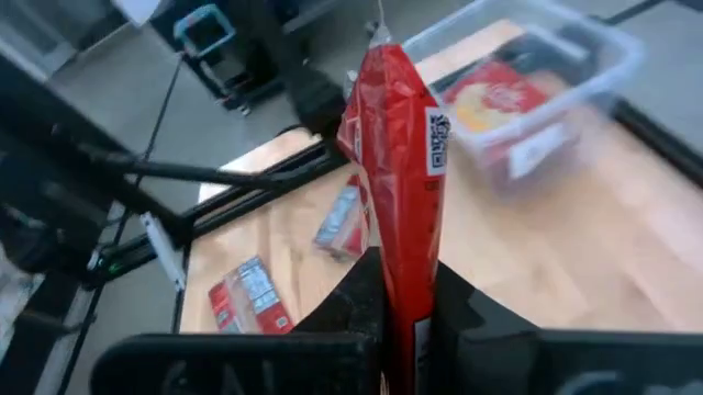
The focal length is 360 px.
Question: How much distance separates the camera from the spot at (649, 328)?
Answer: Somewhere near 32.5 centimetres.

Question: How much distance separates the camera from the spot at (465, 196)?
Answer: Somewhere near 49.5 centimetres.

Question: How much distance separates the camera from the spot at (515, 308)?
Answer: Somewhere near 38.4 centimetres.

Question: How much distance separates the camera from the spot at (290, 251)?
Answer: Somewhere near 57.6 centimetres.

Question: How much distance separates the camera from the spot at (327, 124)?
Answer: Somewhere near 57.1 centimetres.

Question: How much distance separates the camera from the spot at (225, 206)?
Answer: Somewhere near 69.9 centimetres.

